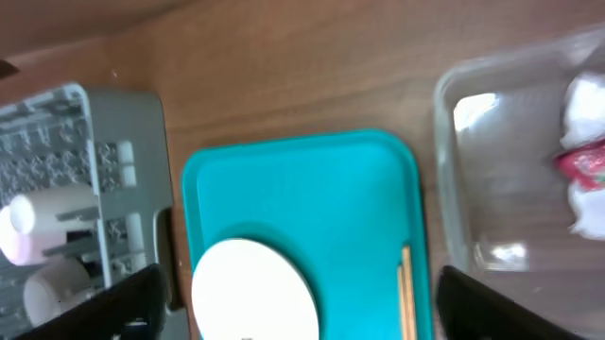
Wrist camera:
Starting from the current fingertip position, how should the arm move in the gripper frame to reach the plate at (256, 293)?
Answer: Head 5.6 centimeters left, 23.5 centimeters down and 21.6 centimeters forward.
